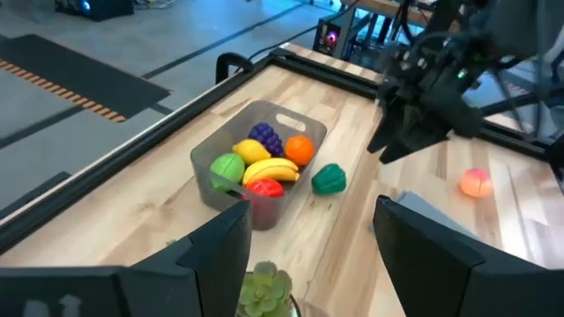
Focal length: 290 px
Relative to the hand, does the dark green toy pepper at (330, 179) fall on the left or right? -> right
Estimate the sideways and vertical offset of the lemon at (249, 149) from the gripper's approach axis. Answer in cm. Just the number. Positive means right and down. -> (-6.8, 8.3)
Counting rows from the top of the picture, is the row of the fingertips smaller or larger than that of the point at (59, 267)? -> Smaller
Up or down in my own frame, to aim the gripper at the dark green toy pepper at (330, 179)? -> down
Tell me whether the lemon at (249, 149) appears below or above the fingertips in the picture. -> Above
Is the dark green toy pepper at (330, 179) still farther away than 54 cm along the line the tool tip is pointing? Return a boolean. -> False
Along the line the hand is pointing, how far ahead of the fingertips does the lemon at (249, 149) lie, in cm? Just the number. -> 34.1
